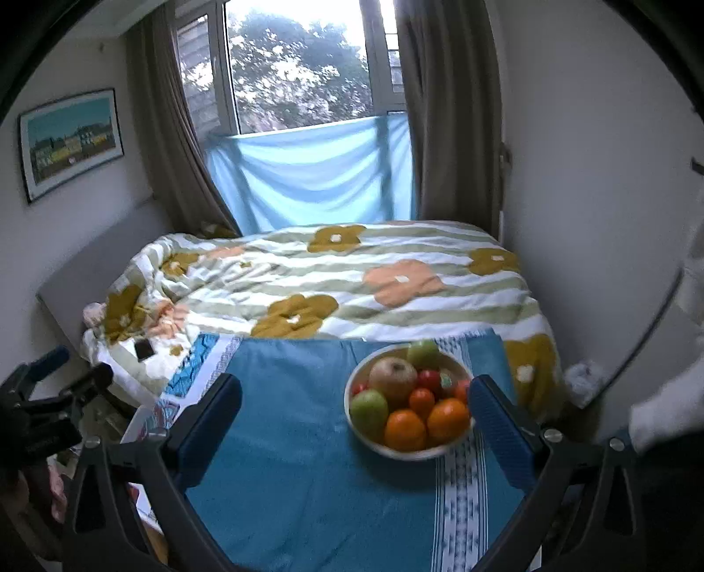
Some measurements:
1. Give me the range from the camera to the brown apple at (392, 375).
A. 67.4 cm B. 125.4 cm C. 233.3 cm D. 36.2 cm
D. 36.2 cm
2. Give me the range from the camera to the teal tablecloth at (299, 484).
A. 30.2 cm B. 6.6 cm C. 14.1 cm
A. 30.2 cm
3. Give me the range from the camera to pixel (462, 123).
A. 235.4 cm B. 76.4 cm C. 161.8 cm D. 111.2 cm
D. 111.2 cm
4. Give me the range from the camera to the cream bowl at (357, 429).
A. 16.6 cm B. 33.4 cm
B. 33.4 cm
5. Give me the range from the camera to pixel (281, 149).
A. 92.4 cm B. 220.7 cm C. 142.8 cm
C. 142.8 cm
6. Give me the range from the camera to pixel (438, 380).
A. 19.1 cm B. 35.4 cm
B. 35.4 cm
